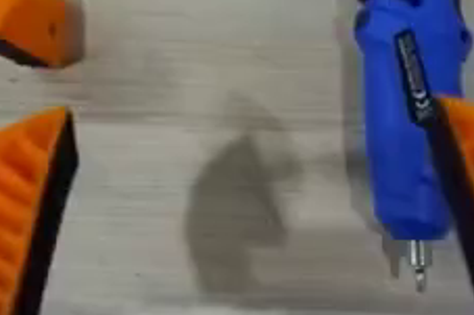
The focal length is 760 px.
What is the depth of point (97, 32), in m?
0.41
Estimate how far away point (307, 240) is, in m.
0.39
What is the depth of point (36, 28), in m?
0.36
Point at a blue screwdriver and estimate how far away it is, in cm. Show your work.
Pixel: (414, 38)
Opposite edges: (364, 62), (468, 52)
Span in the image = sqrt((468 - 364)^2 + (62 - 52)^2) = 104 px
Actual span ≈ 5.0 cm
Depth = focal length * actual span / span in the image = 760 * 5.0 / 104 = 36.5 cm
